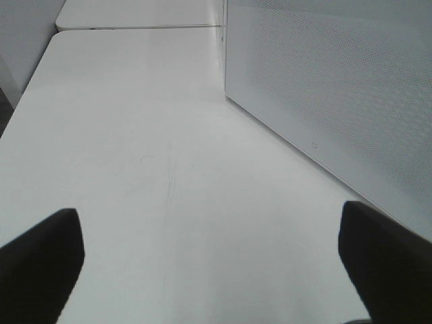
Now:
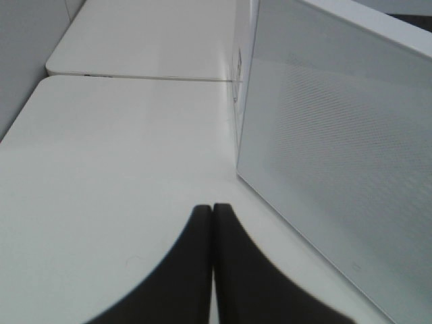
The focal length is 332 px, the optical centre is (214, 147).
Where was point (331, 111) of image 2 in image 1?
[286, 20]
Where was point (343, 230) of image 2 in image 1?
[304, 119]
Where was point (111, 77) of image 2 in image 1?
[113, 29]
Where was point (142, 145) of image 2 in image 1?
[145, 80]
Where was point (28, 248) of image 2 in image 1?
[65, 155]
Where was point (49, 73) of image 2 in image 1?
[59, 29]
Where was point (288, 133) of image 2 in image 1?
[259, 48]
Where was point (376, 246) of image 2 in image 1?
[326, 124]
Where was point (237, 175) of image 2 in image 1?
[225, 96]
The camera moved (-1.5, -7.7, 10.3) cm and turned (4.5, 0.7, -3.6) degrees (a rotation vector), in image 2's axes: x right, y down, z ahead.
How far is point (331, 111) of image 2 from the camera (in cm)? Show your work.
Same point in image 1: (286, 20)
Lens distortion: small
Without the rotation = (286, 20) rotated by (-4.5, -0.7, 3.6) degrees = (287, 54)
Parallax in y = 54 - 111 = -57 px
Pixels from centre = 54 - 147 = -93 px
Depth = (focal length * move down - pixels from centre * move ahead) / parallax = (332 * (-7.7) - (-93) * 10.3) / (-57) = (-2556.4 - (-957.9)) / (-57) = -1598.5 / (-57) = 28.0 cm
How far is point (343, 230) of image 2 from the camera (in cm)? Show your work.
Same point in image 1: (304, 119)
Lens distortion: small
Without the rotation = (304, 119) rotated by (-4.5, -0.7, 3.6) degrees = (300, 151)
Parallax in y = 151 - 230 = -79 px
Pixels from centre = 151 - 147 = 4 px
Depth = (focal length * move down - pixels from centre * move ahead) / parallax = (332 * (-7.7) - 4 * 10.3) / (-79) = (-2556.4 - 41.2) / (-79) = -2597.6 / (-79) = 32.9 cm
